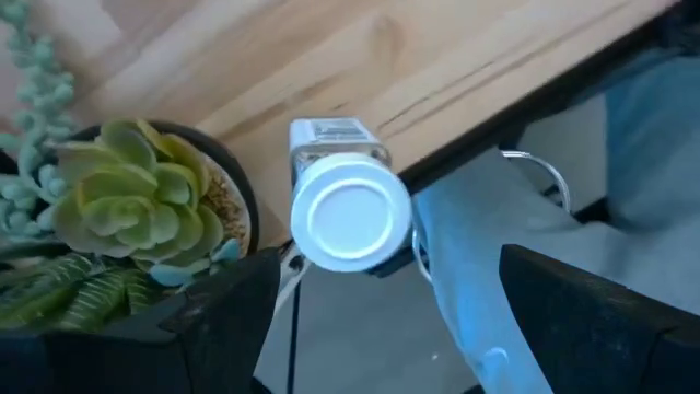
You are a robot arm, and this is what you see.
The surface at (x=476, y=70) sits deeper in the scene than the surface at (x=220, y=265), by 61 mm.
The surface at (x=176, y=261) lies at roughly 153 mm from the camera.
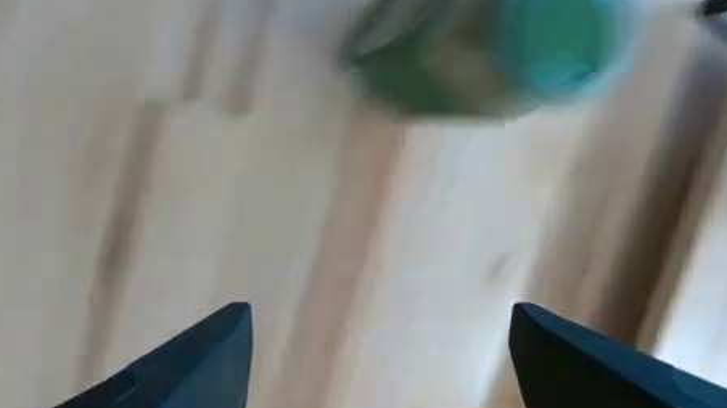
The surface at (x=430, y=346) lies at roughly 280 mm from the camera.
